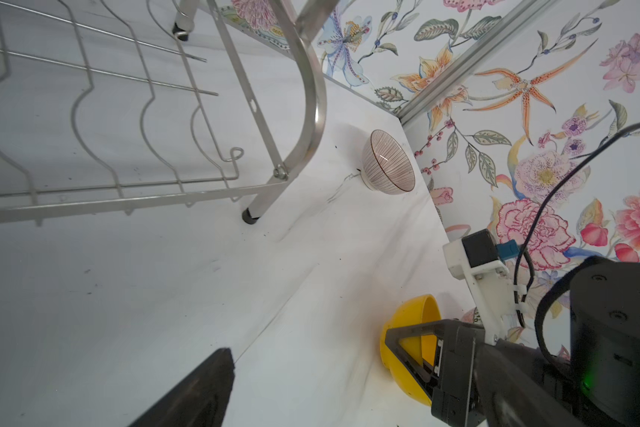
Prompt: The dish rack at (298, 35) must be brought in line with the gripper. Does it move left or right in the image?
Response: right

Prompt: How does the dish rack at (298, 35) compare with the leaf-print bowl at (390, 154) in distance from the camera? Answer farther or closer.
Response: closer

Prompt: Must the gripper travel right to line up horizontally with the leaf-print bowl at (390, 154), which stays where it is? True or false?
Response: true

